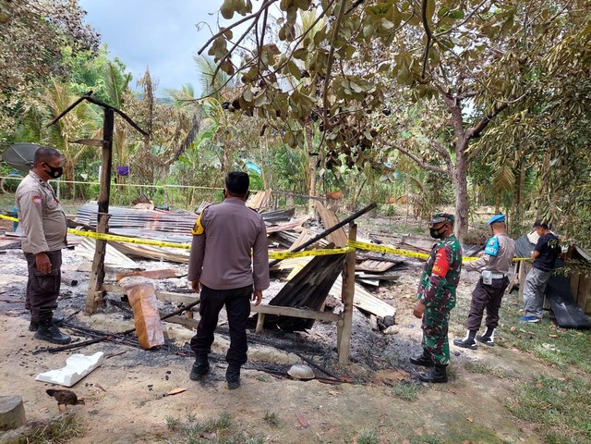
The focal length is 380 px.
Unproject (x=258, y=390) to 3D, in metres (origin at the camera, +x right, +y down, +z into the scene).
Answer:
(-0.31, 1.42, 3.23)

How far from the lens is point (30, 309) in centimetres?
387

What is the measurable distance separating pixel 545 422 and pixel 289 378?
7.50 feet

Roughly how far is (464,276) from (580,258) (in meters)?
2.64

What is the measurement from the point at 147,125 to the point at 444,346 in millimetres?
15514

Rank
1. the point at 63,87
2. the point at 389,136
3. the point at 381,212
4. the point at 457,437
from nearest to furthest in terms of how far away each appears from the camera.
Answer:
the point at 457,437
the point at 389,136
the point at 63,87
the point at 381,212

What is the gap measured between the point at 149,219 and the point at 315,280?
710 centimetres

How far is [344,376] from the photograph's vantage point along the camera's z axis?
3.81 m

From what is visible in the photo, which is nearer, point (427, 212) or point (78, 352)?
point (78, 352)

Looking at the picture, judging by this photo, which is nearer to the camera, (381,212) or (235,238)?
(235,238)

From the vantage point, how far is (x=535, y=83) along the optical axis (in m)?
4.10

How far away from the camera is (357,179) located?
15.9 meters

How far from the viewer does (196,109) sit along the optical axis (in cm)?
1706

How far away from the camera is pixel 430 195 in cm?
1490

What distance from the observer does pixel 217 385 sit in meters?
3.25

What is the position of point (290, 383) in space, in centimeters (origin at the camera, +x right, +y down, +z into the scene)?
(-5, 145, 347)

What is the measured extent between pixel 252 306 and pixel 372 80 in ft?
7.75

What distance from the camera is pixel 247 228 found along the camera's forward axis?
3150 mm

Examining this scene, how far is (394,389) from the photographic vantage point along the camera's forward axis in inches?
141

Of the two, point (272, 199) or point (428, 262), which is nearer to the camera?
point (428, 262)

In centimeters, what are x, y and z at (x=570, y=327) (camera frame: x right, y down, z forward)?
(455, 175, 637)

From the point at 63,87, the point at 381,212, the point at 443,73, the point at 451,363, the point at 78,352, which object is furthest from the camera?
the point at 381,212

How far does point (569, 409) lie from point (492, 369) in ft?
2.74
